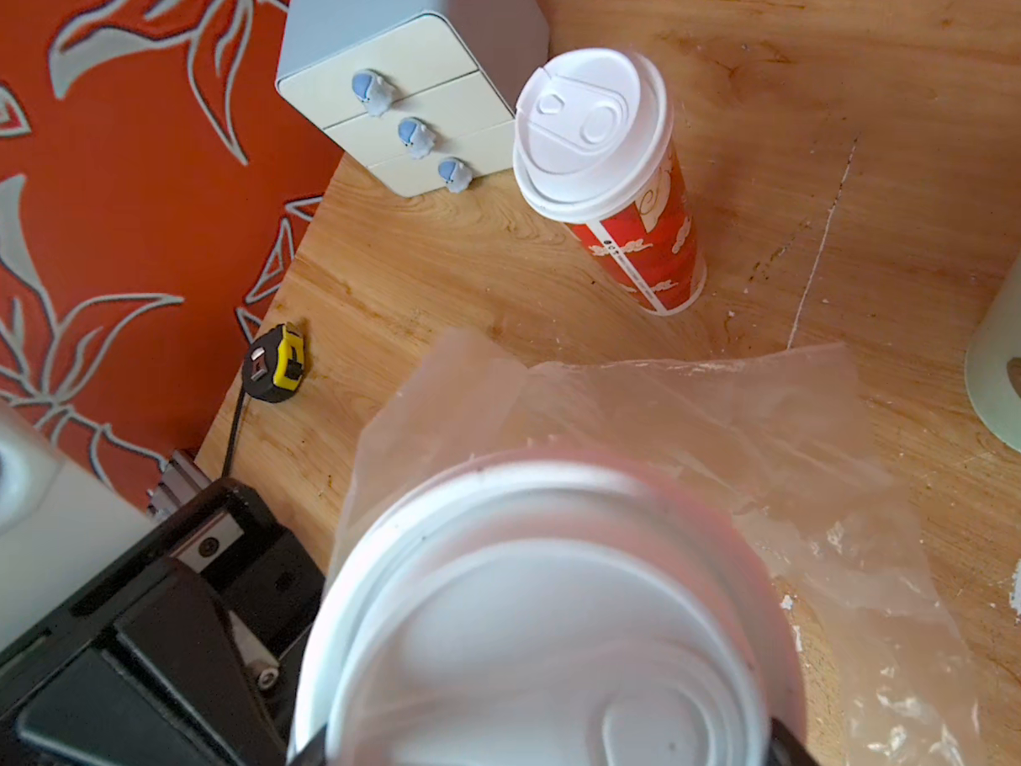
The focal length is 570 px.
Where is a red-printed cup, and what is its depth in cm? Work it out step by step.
Position in the image: (622, 206)
Opposite edges: (524, 200), (678, 171)
Size in pixels = √((678 − 524)² + (200 − 171)²) = 157 px
Real size ≈ 8.5 cm
Distance = focal length × real size / size in pixels = 570 × 8.5 / 157 = 30.9 cm
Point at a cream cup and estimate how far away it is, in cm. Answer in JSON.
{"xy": [539, 706], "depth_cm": 9.1}
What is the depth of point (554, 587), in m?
0.092
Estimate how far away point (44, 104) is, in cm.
50.4
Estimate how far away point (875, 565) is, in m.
0.345
